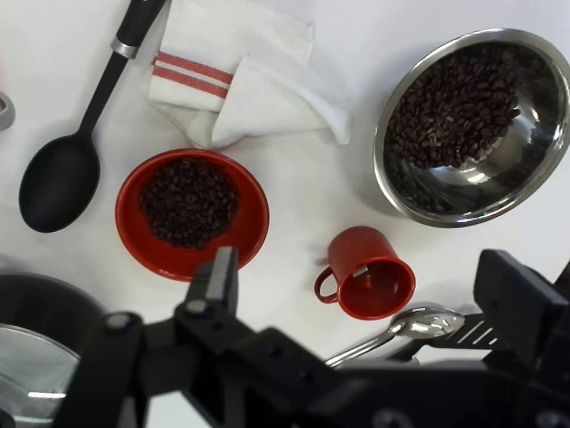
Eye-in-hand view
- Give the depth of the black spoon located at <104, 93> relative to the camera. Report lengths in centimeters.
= 43.2
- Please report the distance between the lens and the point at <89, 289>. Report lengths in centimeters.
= 55.7
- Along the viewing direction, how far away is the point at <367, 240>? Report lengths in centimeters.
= 52.4
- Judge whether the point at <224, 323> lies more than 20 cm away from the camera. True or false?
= False.
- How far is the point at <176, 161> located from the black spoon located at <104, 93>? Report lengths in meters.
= 0.099
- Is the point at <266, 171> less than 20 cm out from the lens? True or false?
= False.
